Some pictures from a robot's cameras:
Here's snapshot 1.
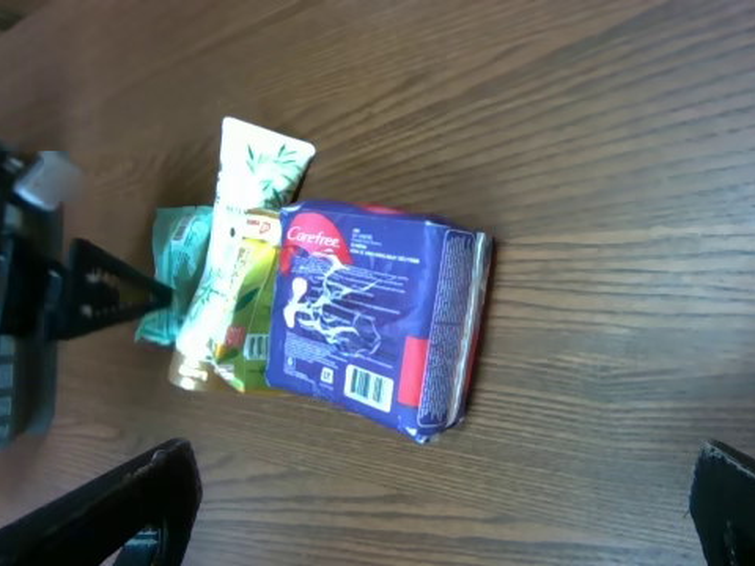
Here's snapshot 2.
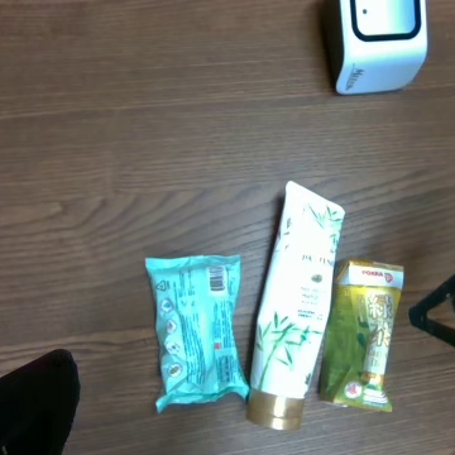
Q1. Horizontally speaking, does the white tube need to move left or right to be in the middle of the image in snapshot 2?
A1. left

